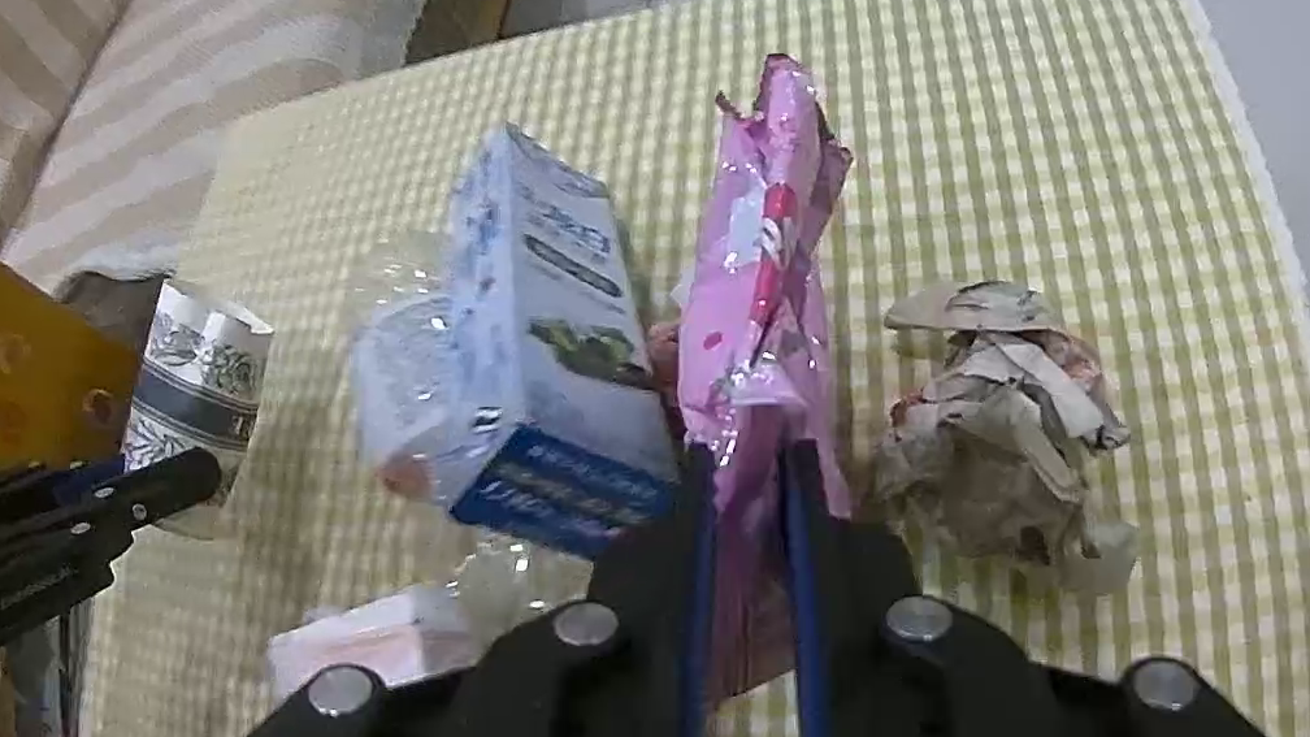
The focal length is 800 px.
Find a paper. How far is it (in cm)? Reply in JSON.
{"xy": [984, 450], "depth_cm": 16.6}
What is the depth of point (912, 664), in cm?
7.4
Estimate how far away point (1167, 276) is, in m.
0.235
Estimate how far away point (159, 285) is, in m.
0.467
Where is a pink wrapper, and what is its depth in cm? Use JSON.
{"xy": [753, 333], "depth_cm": 14.6}
